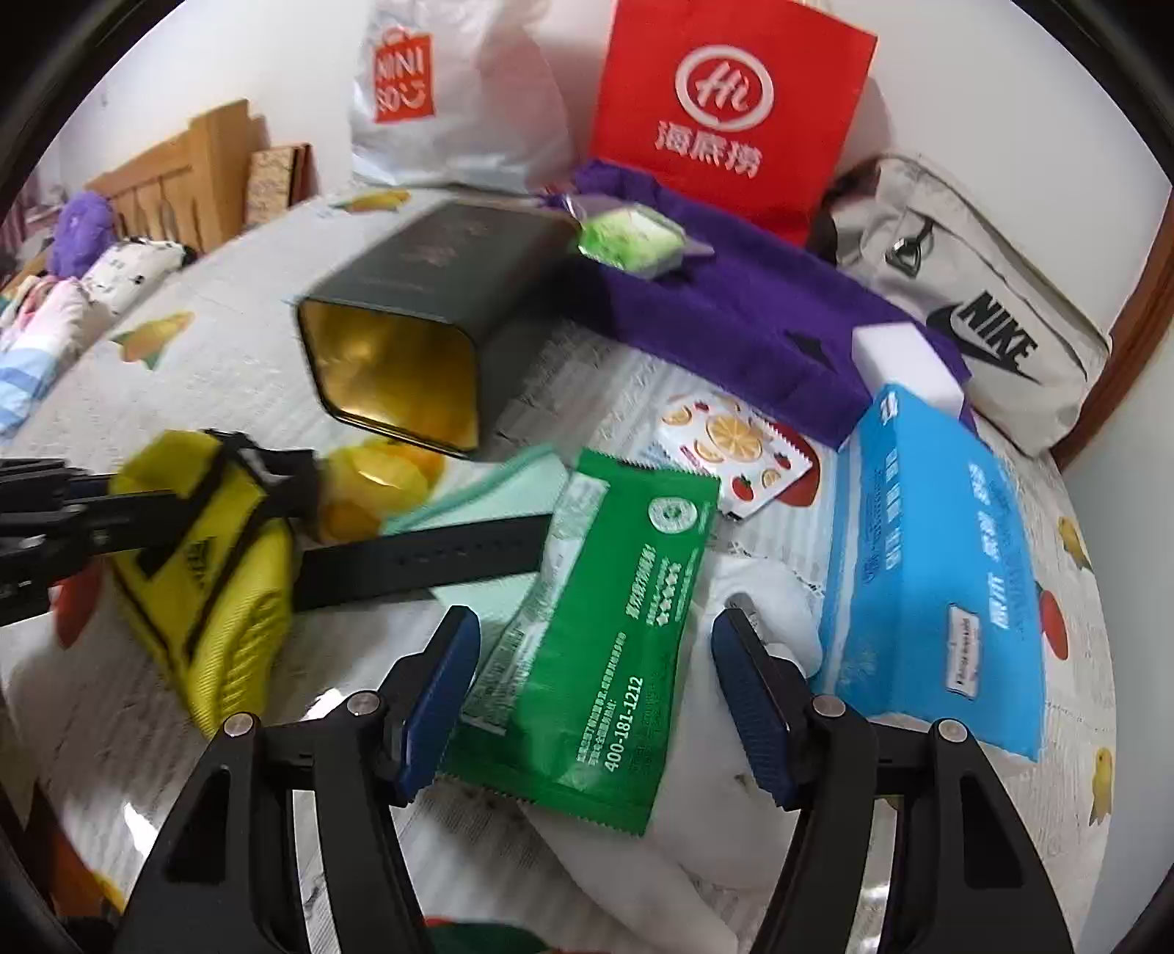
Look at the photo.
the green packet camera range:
117 mm.
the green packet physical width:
47 mm.
